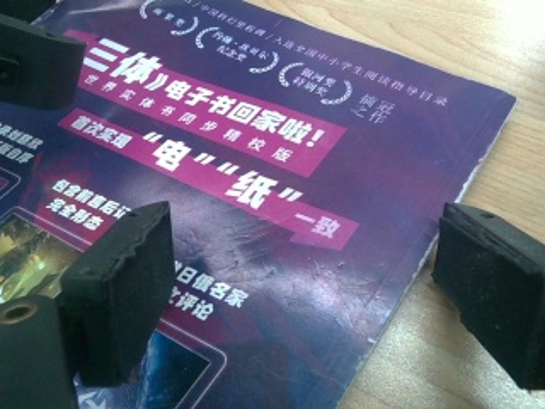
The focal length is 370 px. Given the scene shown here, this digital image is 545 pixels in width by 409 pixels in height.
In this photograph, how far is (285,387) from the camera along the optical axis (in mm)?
85

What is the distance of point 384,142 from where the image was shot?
11.8cm

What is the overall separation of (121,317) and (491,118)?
0.394ft

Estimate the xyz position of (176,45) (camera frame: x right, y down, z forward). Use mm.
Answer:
(-39, -65, 150)

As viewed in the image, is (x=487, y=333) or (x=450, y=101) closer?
(x=487, y=333)

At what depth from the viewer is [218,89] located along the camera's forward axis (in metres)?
0.138

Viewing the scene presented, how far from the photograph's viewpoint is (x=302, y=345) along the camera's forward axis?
0.295 ft

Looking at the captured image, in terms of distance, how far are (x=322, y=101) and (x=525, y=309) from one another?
0.090 m

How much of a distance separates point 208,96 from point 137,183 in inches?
1.66

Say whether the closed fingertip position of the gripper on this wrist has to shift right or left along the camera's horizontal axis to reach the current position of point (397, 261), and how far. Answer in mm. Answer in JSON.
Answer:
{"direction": "right", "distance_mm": 24}

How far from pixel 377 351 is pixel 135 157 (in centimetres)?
9.6

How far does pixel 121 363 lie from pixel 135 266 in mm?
17

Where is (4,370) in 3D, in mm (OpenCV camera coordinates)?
(-34, 21, 46)

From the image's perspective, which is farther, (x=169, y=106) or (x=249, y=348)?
(x=169, y=106)

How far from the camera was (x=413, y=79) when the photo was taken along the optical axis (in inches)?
5.14

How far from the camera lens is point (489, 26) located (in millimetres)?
155

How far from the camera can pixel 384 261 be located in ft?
0.323

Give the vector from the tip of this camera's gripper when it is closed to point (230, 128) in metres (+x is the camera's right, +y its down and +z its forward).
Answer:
(-0.024, -0.033, 0.016)

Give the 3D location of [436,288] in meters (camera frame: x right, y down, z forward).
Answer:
(0.045, 0.023, 0.102)

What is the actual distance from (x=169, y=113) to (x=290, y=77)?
0.152 feet

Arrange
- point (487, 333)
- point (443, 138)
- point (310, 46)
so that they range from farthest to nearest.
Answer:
point (310, 46) → point (443, 138) → point (487, 333)

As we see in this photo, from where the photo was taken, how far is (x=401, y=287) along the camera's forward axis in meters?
0.094

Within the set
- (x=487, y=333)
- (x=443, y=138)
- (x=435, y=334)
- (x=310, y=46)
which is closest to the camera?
(x=487, y=333)

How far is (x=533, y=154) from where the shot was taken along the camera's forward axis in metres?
0.120

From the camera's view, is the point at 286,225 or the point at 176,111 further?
the point at 176,111

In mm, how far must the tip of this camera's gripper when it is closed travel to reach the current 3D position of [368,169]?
27

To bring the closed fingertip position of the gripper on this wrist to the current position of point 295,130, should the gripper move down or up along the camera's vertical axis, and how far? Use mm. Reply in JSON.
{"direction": "up", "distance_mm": 31}
